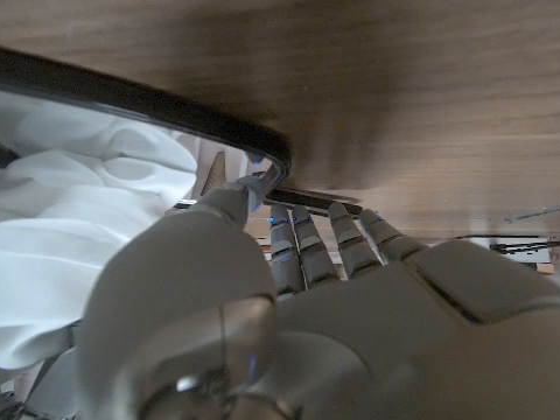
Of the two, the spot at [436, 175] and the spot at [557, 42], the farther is the spot at [436, 175].
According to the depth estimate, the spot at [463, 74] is 7.7 centimetres from the camera.
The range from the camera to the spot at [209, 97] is 9.3 centimetres.
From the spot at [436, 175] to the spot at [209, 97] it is 14.7 centimetres.
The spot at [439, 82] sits 8.1 centimetres from the camera.
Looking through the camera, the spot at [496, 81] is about 7.9 centimetres away.
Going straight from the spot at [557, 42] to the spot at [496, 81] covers 1.5 centimetres.
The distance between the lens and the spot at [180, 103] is 9.0 centimetres.
